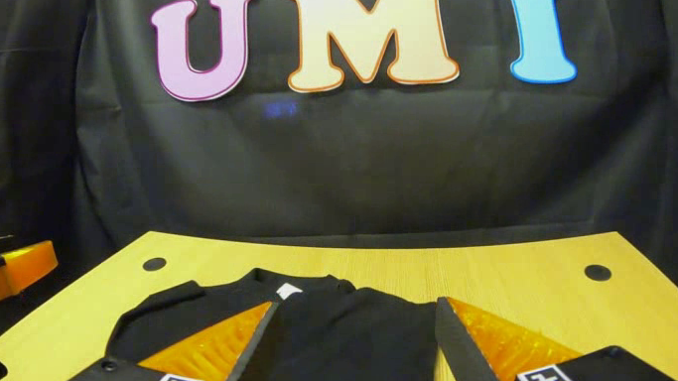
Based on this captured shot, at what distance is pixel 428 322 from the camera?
14.17 inches

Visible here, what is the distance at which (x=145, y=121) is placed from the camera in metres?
0.72

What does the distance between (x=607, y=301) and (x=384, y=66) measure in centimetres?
61.0

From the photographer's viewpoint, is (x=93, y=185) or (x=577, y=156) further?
(x=93, y=185)

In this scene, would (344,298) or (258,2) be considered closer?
(344,298)

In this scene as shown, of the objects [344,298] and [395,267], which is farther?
[395,267]

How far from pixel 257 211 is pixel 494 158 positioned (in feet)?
1.78

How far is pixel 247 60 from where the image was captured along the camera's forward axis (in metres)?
0.63

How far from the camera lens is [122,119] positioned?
74.6cm

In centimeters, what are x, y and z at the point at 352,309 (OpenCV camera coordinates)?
(1.8, 17.5, 40.1)

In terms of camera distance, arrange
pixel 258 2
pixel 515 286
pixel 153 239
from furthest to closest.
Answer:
pixel 153 239, pixel 258 2, pixel 515 286

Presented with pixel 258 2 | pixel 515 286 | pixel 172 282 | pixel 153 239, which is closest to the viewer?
pixel 515 286

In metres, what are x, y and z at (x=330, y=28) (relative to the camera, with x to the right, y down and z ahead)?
(-0.019, -0.369, 0.585)

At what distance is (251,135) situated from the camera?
0.69 metres

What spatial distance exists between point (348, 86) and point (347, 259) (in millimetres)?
376

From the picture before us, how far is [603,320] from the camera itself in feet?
0.96

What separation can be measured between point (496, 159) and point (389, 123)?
24.3cm

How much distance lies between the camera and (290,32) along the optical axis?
1.962ft

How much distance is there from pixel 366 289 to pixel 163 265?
1.302 feet

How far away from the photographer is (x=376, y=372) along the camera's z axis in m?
0.29

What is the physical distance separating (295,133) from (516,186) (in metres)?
0.50

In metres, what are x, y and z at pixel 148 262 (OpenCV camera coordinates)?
(-0.385, 0.163, 0.565)

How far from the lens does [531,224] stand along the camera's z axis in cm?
68.3
